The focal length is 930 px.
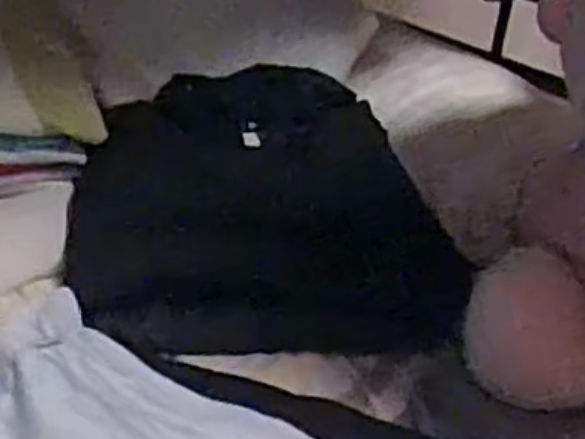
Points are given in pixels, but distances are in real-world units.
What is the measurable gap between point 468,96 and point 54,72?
1.370 feet

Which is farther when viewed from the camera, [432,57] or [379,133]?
[432,57]

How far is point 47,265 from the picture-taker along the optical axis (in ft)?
2.47

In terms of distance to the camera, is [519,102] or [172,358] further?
[519,102]

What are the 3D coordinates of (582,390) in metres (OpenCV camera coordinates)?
(0.197, 0.116, 0.641)

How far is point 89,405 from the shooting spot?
61.2cm

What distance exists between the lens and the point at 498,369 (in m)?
0.66

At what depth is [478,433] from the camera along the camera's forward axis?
2.147 feet

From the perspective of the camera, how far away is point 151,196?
2.696ft

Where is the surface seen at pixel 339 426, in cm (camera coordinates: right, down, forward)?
(3.3, 14.5, 65.5)

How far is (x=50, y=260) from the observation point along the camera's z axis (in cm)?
75.6

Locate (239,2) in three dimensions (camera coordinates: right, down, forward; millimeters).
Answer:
(-57, -236, 1013)

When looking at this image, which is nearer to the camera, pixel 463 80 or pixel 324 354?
pixel 324 354

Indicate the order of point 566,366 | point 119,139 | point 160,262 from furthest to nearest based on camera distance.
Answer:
point 119,139
point 160,262
point 566,366

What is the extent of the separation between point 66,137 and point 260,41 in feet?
0.92

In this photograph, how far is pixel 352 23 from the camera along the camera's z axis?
100.3 centimetres

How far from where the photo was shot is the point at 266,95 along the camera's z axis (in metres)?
0.92

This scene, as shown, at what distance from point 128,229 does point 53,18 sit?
0.839ft

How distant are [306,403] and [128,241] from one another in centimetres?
21.7

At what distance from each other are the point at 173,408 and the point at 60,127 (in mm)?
289

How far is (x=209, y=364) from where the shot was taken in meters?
0.69

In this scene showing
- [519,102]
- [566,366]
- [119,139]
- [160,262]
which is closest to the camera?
[566,366]

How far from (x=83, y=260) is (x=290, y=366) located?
197mm
